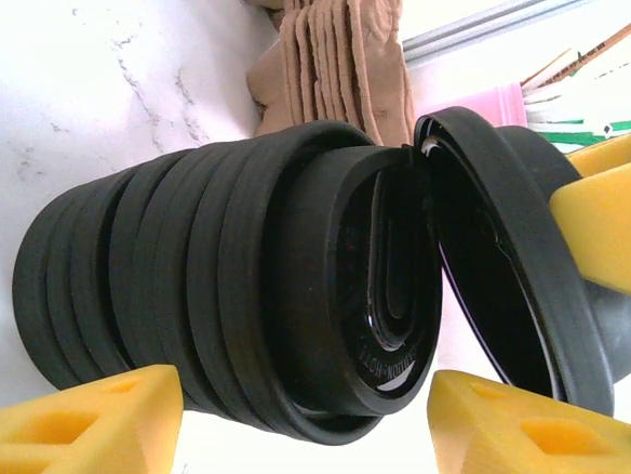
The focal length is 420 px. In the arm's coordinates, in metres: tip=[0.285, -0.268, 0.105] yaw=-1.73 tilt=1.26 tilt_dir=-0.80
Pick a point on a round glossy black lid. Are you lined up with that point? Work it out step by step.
Round glossy black lid: pixel (559, 342)
Where the gripper would land, going straight down: (306, 388)
Gap right in the image ≈ 0.000 m
Gap up in the image ≈ 0.007 m
Image right, in the arm's axes = (cos(yaw), sin(yaw)) = (cos(-1.73), sin(-1.73)) = (-0.159, -0.987)
Image up, in the arm's axes = (-sin(yaw), cos(yaw)) = (0.987, -0.159)
Move = gap right × image right + gap up × image up = 0.000 × (-0.159, -0.987) + 0.007 × (0.987, -0.159) = (0.007, -0.001) m
Goal = tip + move = (0.285, -0.268) + (0.007, -0.001) = (0.292, -0.269) m
Distance to move = √(0.007² + (-0.001)²) = 0.007 m
Lined up (within 0.02 m)? 0.007 < 0.02, so yes
